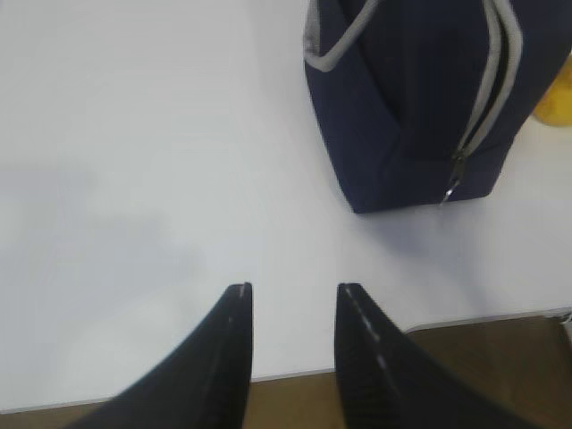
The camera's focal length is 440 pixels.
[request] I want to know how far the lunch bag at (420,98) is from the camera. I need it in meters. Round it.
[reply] approximately 0.30 m
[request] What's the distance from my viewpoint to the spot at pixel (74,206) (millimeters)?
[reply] approximately 424 mm
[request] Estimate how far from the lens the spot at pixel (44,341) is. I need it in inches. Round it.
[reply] approximately 14 in
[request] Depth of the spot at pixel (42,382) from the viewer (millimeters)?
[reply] approximately 344 mm
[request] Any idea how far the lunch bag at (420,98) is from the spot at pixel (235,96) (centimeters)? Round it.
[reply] approximately 25 cm
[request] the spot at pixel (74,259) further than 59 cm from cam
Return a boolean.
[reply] false
